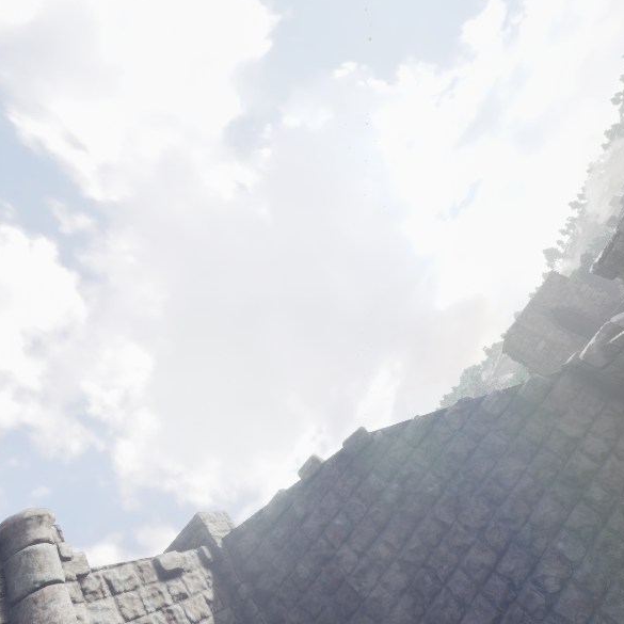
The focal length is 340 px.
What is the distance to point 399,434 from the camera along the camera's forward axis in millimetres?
8124

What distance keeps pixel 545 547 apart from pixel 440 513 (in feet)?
6.23

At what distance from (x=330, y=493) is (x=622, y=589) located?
5.48 meters

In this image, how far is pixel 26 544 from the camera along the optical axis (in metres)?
4.71

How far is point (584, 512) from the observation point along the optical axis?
6302 millimetres

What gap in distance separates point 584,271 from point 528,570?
264ft

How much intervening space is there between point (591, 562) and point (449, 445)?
9.68 ft

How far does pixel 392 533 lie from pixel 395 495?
0.74m

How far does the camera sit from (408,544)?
23.0ft

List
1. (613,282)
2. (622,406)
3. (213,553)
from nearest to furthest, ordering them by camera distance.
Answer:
1. (622,406)
2. (213,553)
3. (613,282)

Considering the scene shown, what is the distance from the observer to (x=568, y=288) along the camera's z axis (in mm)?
24184

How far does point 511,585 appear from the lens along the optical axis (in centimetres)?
614

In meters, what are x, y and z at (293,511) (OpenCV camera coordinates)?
(-0.41, 4.82, 8.13)

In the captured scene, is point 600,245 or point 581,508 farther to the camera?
point 600,245

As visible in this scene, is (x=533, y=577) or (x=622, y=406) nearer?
(x=533, y=577)

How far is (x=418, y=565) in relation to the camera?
6.77 m

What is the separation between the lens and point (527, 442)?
23.5ft

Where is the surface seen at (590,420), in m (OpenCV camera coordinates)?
(5.89, 2.32, 6.99)

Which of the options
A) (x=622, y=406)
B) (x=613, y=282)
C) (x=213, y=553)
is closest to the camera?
(x=622, y=406)

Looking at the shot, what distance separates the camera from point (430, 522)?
278 inches

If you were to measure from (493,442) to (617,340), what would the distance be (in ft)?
10.3

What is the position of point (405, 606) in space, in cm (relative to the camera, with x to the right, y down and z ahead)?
(186, 579, 653)
